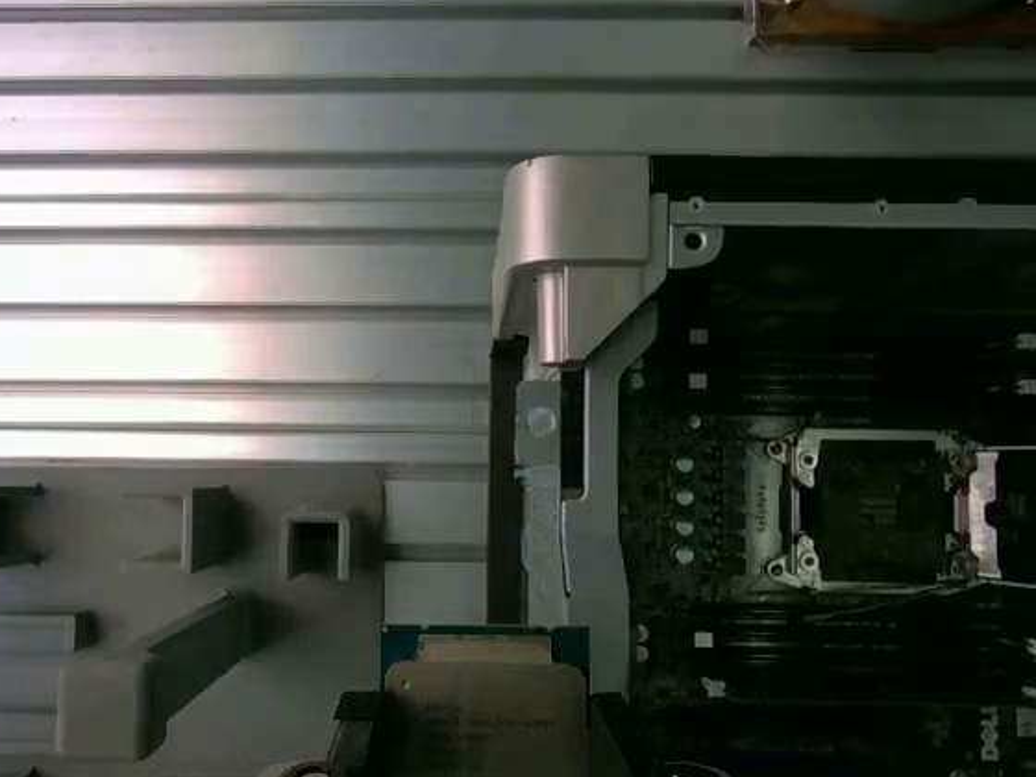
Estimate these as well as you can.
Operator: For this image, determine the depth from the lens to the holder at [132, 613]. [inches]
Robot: 14.1 in
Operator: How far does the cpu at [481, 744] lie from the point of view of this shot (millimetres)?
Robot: 152 mm
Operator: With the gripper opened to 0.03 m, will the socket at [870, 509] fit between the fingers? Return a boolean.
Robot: false
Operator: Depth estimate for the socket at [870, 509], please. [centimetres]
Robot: 33.6 cm
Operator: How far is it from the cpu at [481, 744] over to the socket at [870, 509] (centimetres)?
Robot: 26.6 cm
